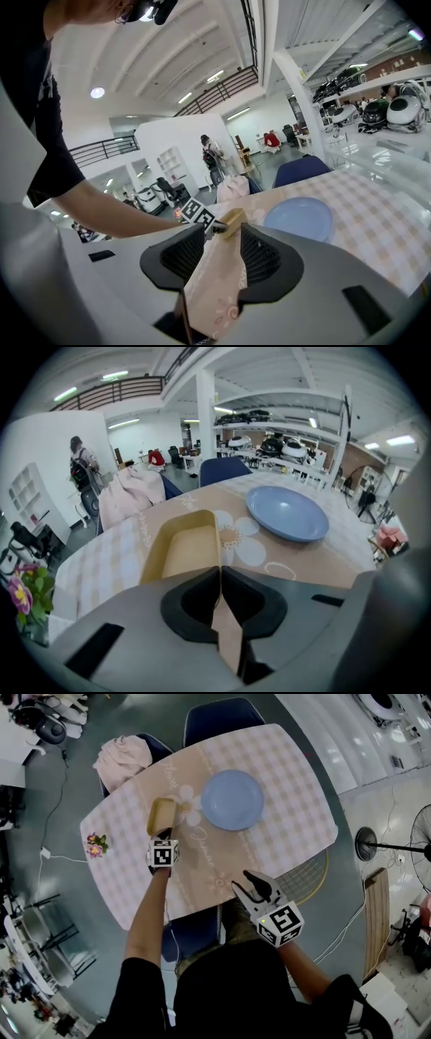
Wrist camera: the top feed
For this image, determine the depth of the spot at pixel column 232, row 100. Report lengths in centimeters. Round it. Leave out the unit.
385
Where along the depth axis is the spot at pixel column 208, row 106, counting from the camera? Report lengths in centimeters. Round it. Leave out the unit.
436
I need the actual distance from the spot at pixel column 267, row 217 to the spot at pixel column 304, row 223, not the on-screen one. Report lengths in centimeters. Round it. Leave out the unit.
15
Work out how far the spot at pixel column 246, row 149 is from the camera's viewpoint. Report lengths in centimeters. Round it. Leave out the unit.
269
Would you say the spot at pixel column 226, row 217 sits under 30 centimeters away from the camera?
no
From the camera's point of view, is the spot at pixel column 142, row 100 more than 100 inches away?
yes
